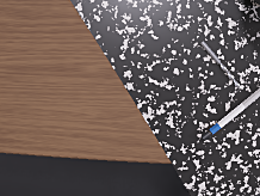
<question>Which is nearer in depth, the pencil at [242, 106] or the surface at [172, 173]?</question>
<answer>the pencil at [242, 106]</answer>
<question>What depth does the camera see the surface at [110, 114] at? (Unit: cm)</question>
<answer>29.9 cm</answer>
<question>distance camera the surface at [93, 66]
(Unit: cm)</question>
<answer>29.2 cm</answer>
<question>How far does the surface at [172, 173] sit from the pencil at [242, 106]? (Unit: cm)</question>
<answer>82.0 cm</answer>
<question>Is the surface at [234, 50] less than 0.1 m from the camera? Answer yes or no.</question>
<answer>no</answer>
